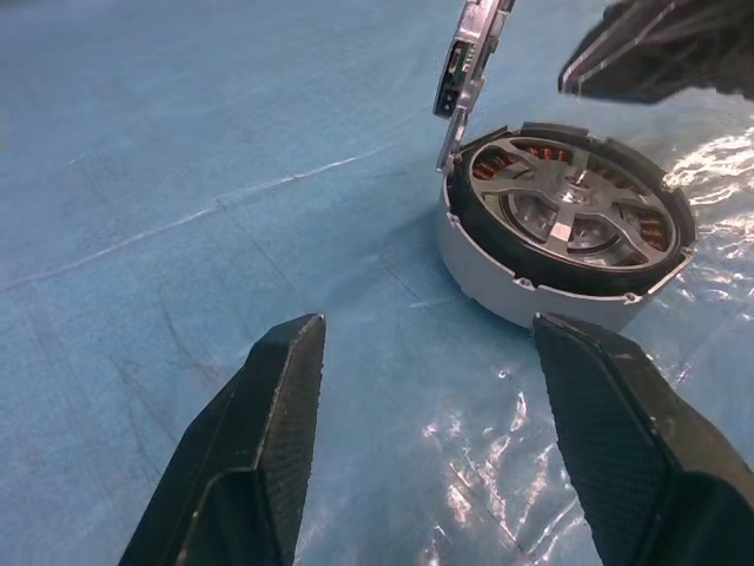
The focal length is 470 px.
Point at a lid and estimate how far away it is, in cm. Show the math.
Pixel: (483, 17)
Opposite edges: (443, 73), (481, 87)
Apparent size = √((481 − 443)² + (87 − 73)²) = 40 px
Real size ≈ 1.1 cm
Distance = focal length × real size ÷ apparent size = 470 × 1.1 ÷ 40 = 12.9 cm
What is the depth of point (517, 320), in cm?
16.5
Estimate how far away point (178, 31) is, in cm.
30.6
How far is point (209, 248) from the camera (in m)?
0.190
